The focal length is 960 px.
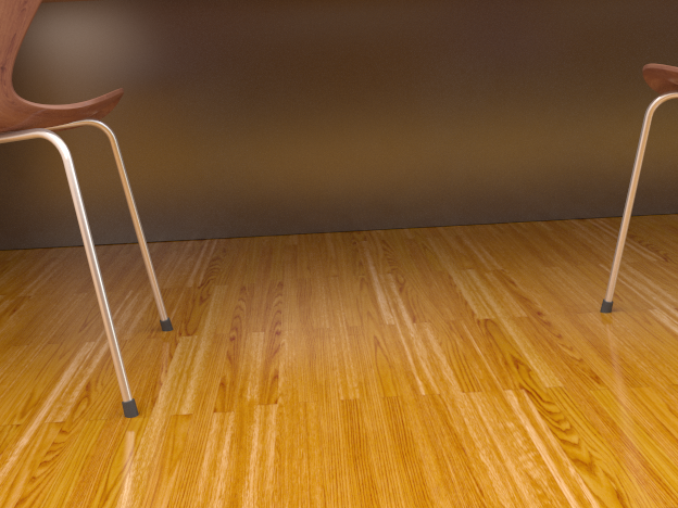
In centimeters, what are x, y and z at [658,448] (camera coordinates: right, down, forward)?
(35, 21, 106)

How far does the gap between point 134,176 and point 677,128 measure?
1.28m

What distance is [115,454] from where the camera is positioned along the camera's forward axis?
1113 millimetres

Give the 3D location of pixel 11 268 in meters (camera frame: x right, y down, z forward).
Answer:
(-0.70, 0.03, 2.07)

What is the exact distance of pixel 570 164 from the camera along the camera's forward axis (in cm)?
227

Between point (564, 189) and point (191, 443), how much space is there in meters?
1.40

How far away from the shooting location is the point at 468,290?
173 centimetres

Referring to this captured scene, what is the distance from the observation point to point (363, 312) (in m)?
1.63

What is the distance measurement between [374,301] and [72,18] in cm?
101

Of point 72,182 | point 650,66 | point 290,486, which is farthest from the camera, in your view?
point 650,66

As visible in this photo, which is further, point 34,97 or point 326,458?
point 34,97

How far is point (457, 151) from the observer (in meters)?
2.25

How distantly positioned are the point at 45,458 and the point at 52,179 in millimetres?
1228

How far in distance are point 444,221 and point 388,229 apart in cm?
14

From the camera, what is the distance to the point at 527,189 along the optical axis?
2.28 m

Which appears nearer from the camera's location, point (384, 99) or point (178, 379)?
point (178, 379)

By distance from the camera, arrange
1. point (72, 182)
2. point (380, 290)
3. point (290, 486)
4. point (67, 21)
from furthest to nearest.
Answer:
1. point (67, 21)
2. point (380, 290)
3. point (72, 182)
4. point (290, 486)

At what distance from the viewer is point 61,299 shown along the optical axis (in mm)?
1800

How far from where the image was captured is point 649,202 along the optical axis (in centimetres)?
230

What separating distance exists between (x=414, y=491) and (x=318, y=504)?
0.33 feet

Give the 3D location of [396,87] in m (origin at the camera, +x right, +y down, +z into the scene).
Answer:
(0.13, -0.38, 2.21)

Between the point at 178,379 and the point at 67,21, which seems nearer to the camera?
the point at 178,379

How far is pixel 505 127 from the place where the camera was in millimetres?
2242
